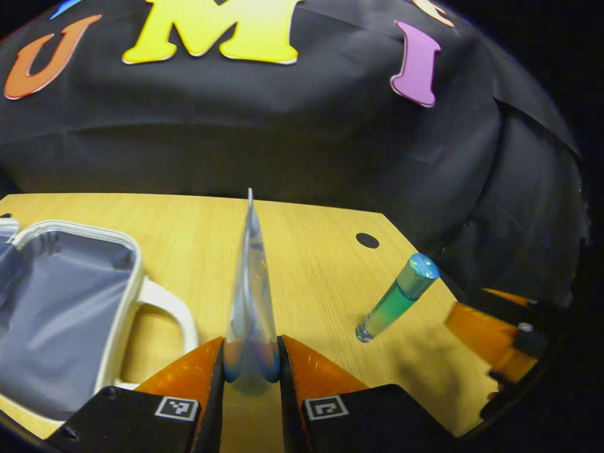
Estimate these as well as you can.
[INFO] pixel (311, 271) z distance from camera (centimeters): 34.5
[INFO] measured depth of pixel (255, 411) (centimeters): 14.6
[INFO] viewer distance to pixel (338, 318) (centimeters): 27.7
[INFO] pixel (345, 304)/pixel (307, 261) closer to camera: pixel (345, 304)
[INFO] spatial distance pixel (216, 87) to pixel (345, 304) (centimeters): 45.8
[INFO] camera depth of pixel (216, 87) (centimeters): 33.0
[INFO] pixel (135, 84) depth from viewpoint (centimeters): 27.5
